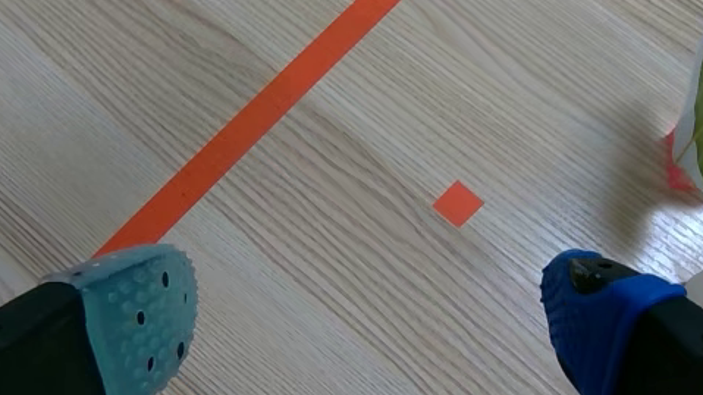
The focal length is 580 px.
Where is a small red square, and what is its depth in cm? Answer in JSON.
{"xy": [458, 203], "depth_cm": 31.4}
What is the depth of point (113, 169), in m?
0.312
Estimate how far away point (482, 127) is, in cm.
32.6
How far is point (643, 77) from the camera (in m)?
0.337
